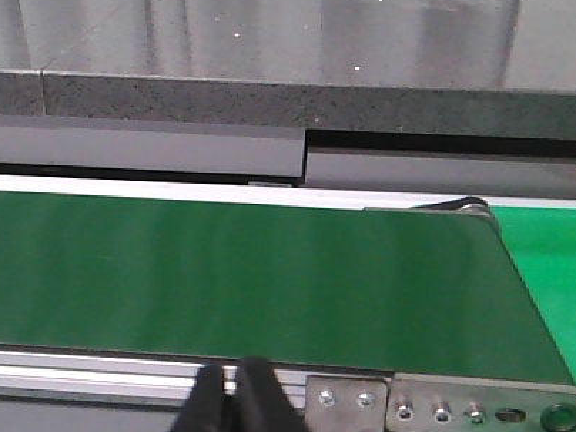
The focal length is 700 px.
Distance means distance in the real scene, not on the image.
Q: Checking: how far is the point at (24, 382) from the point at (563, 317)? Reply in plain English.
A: The segment joining the point at (24, 382) and the point at (563, 317) has a length of 0.326 meters.
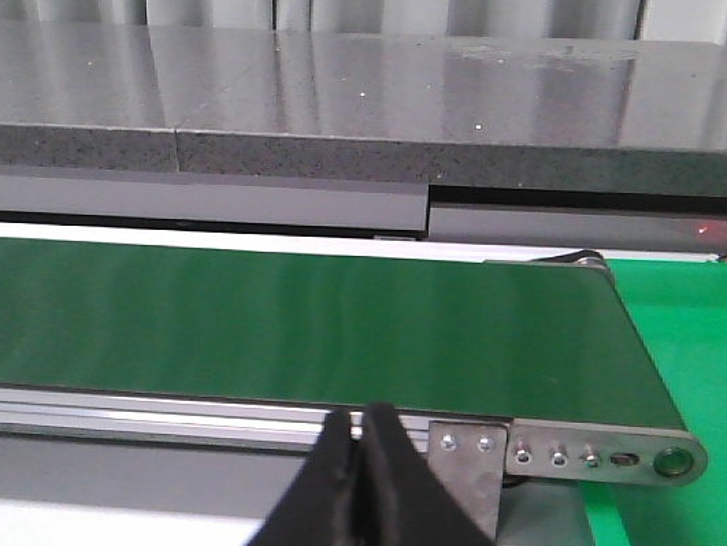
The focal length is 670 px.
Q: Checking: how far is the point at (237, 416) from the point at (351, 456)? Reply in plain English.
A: The segment joining the point at (237, 416) and the point at (351, 456) has a length of 0.217 meters.
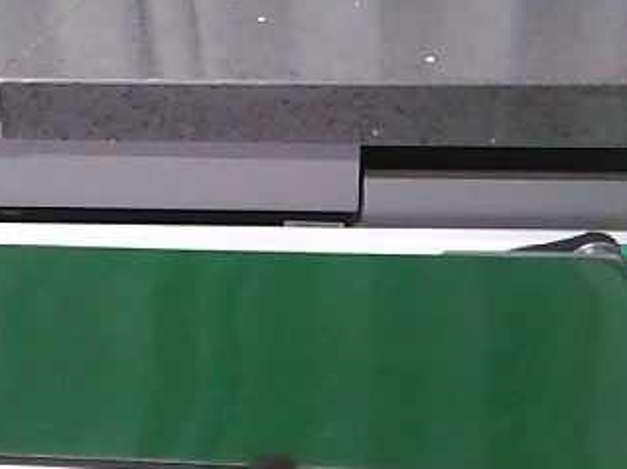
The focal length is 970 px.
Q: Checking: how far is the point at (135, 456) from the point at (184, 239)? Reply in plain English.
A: The segment joining the point at (135, 456) and the point at (184, 239) has a length of 0.307 meters.
